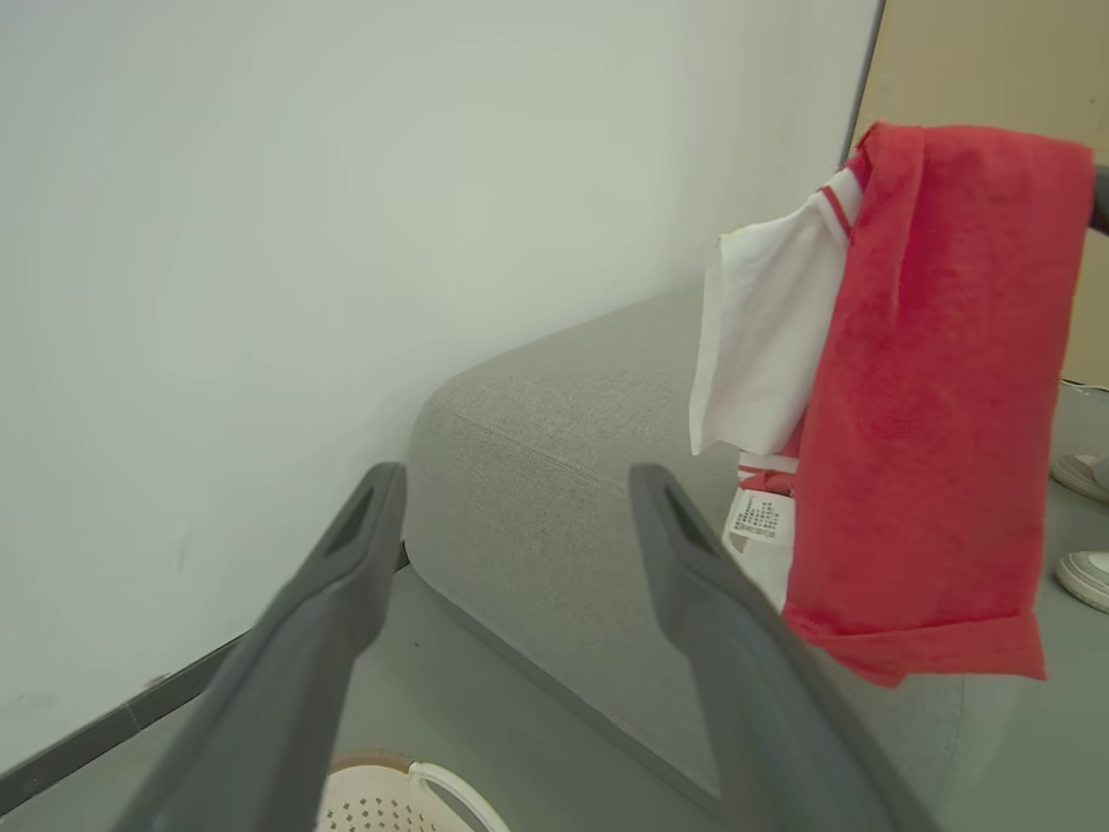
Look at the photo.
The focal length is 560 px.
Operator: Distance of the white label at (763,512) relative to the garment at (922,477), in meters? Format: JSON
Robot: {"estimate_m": 0.070}
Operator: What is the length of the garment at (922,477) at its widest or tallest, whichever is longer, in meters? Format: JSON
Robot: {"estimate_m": 0.217}
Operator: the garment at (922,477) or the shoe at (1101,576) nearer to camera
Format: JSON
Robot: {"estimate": "garment"}
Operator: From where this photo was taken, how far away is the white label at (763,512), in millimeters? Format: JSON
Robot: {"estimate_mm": 267}
